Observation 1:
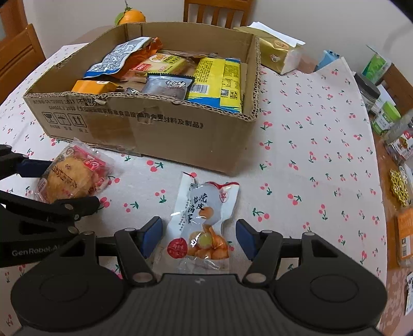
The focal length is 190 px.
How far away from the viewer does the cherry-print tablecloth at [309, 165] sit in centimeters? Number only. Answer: 21.3
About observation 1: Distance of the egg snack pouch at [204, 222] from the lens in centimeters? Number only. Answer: 14.0
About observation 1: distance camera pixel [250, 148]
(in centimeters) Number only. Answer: 21.5
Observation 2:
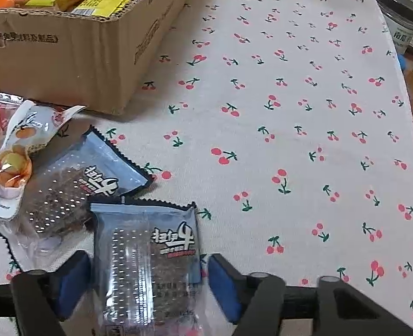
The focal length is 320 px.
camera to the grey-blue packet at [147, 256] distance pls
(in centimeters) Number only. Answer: 13.3
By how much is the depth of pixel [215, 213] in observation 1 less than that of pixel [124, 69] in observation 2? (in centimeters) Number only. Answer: 4.1
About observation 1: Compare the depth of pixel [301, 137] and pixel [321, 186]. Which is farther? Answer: pixel [301, 137]
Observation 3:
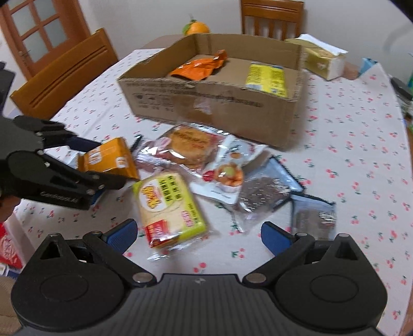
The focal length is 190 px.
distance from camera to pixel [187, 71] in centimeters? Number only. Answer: 31.8
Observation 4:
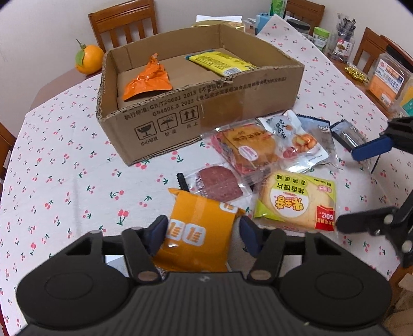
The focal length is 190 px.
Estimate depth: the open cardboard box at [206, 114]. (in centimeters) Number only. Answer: 20.5
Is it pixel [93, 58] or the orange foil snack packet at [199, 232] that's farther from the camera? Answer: pixel [93, 58]
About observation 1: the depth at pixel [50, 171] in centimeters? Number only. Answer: 14.9
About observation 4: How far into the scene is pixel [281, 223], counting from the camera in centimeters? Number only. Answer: 16.3
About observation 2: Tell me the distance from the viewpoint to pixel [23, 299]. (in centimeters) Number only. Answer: 6.9
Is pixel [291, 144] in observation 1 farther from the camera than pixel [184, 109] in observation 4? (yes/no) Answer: Yes
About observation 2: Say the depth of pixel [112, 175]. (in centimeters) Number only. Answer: 17.7
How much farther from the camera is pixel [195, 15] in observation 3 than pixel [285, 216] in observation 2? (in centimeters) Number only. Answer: 81.4
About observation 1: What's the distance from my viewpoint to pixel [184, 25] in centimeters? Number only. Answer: 26.3
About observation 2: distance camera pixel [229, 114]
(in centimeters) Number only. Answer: 23.7
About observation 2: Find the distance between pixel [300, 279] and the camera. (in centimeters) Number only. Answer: 17.2
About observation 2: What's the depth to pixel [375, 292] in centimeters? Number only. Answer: 17.4
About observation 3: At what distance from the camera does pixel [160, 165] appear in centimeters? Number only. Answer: 22.0
